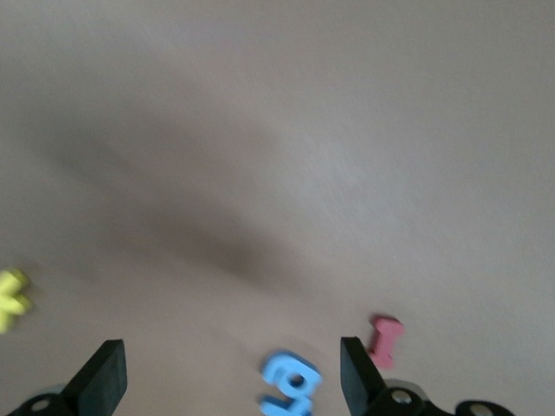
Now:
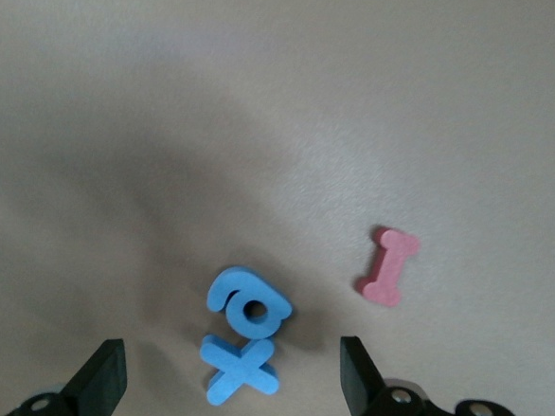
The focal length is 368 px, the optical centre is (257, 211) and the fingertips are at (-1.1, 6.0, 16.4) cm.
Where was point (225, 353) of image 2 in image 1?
[278, 408]
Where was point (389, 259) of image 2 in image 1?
[384, 338]
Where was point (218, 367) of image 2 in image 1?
out of view
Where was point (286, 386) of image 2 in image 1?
out of view
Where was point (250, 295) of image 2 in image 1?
[292, 370]
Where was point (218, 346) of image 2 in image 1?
[273, 404]
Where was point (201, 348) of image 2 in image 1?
[261, 406]
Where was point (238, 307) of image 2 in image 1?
[284, 379]
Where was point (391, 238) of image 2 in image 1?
[384, 325]
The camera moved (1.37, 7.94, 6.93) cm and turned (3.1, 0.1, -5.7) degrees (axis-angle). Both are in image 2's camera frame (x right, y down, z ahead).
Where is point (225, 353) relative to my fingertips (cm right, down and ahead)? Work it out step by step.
Match in image 1: (278, 408)
Lens distortion: small
Without the rotation = (278, 408) rotated by (-3.1, -0.1, 5.7) degrees = (257, 435)
Shift in y = 435 - 353 = 82 px
Pixels from centre = 435 - 211 = 224 px
Depth = (focal length · move down - pixels from centre · move ahead) / shift = (368 · 7.94 - 224 · 6.93) / 82 = (2921.92 - 1552.32) / 82 = 1369.6 / 82 = 16.7 cm
Right of the camera = (x - centre x) · depth / focal length = (225 - 257) · 16.7 / 368 = -1.5 cm
Down from the camera = (y - centre y) · depth / focal length = (353 - 211) · 16.7 / 368 = 6.4 cm
From the fingertips = (right, down, depth) - fingertips = (-1.5, 6.4, 16.7) - (-1.1, 6.0, 16.4) = (-0.4, 0.4, 0.3) cm
Between the fingers? yes
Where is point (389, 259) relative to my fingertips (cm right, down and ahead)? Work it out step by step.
Match in image 1: (384, 338)
Lens distortion: small
Without the rotation = (384, 338) rotated by (-3.1, -0.1, 5.7) degrees = (371, 373)
Shift in y = 373 - 259 = 114 px
Pixels from centre = 373 - 211 = 162 px
Depth = (focal length · move down - pixels from centre · move ahead) / shift = (368 · 7.94 - 162 · 6.93) / 114 = (2921.92 - 1122.66) / 114 = 1799.26 / 114 = 15.8 cm
Right of the camera = (x - centre x) · depth / focal length = (389 - 257) · 15.8 / 368 = 5.7 cm
Down from the camera = (y - centre y) · depth / focal length = (259 - 211) · 15.8 / 368 = 2.1 cm
From the fingertips = (right, down, depth) - fingertips = (5.7, 2.1, 15.8) - (-1.1, 6.0, 16.4) = (6.8, -3.9, -0.6) cm
Between the fingers? no
